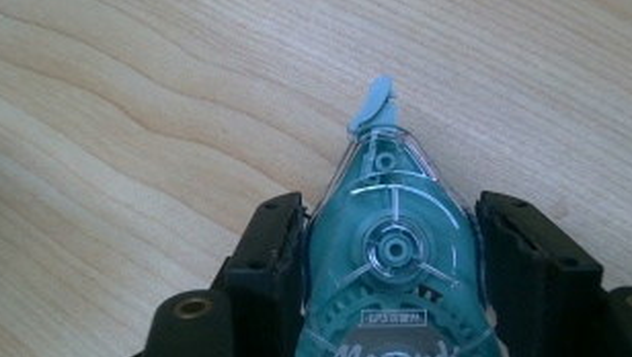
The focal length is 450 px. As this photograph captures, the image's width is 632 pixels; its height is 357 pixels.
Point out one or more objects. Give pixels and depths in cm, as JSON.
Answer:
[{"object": "teal correction tape dispenser", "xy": [390, 296], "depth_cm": 8.0}]

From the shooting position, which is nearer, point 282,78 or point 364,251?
point 364,251

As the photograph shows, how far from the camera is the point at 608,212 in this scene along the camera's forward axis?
0.118 meters

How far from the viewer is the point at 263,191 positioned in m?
0.133

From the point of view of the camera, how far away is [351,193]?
88mm

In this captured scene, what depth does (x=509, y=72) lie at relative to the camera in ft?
0.433

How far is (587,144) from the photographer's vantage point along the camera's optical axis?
0.123 m

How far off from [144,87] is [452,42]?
0.098 meters

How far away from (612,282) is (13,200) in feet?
0.579

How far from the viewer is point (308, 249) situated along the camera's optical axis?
0.292 feet

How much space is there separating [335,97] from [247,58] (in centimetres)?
3.2

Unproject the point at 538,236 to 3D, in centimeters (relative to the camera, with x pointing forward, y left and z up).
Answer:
(7.2, -3.8, -1.0)

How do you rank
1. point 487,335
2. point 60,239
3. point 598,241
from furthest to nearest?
point 60,239, point 598,241, point 487,335

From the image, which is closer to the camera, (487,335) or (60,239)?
(487,335)

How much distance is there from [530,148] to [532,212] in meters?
0.052

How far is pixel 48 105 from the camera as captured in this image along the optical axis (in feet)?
0.494

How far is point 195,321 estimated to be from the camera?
0.207 ft

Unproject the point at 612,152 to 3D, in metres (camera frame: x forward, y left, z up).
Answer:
(0.122, -0.086, 0.007)
